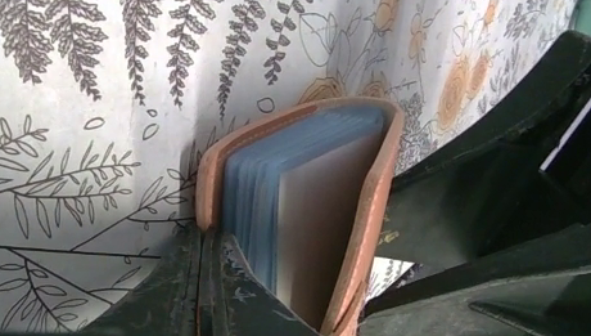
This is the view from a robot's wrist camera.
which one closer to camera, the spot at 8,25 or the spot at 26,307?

Comparing the spot at 8,25 with the spot at 26,307, the nearer to the camera is the spot at 8,25.

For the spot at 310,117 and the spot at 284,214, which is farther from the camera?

Checking the spot at 310,117 against the spot at 284,214, the farther from the camera turns out to be the spot at 310,117.

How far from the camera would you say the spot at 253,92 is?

The range from the camera to the spot at 253,92 is 16 cm.

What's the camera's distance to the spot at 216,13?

The photo places the spot at 216,13 at a depth of 13 cm.

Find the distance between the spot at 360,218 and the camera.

Seen from the camera, the spot at 360,218 lies at a depth of 15 cm.

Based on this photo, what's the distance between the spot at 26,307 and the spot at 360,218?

The 3D distance between the spot at 26,307 and the spot at 360,218 comes to 9 cm.

